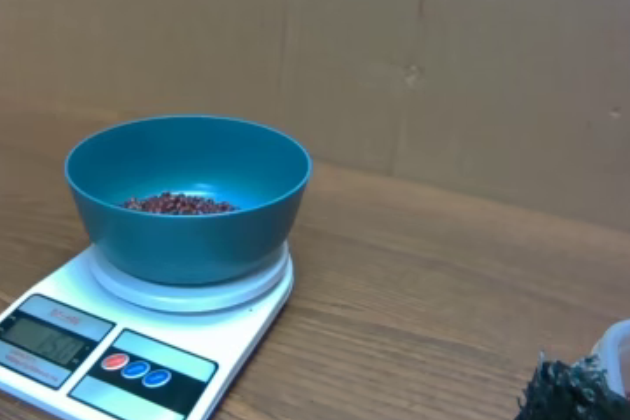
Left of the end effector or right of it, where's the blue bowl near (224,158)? Should be left.
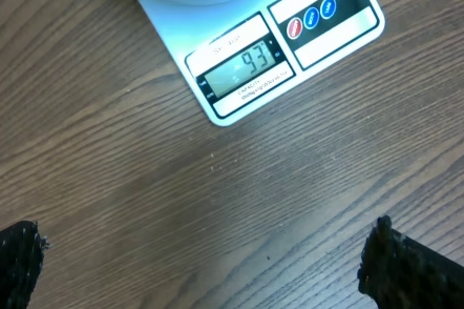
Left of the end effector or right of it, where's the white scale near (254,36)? Should be right.
